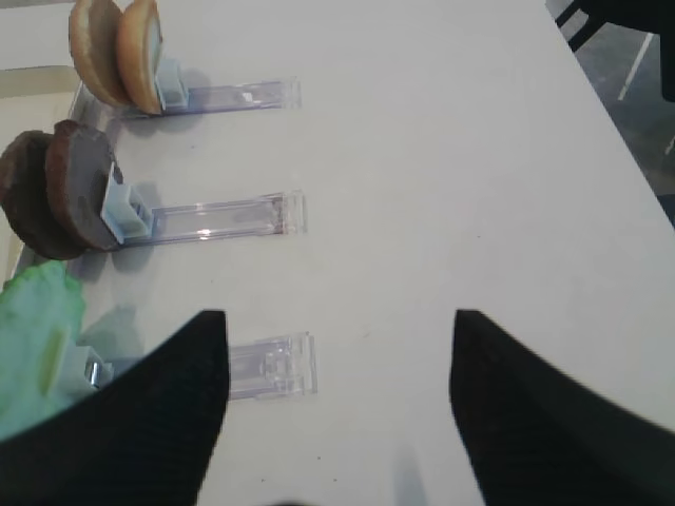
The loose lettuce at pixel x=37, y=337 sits 22.9 centimeters from the gripper's fingertips.
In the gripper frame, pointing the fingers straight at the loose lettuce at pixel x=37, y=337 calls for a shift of 16.2 centimeters left and 8.6 centimeters down.
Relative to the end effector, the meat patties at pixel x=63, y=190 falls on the left.
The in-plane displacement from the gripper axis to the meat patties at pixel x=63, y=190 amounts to 16.7 centimeters left and 2.2 centimeters down.
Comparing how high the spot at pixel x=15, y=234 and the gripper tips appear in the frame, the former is higher.
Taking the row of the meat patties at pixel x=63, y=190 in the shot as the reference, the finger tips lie below it.
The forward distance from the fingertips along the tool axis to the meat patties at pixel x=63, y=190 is 20.2 centimeters.
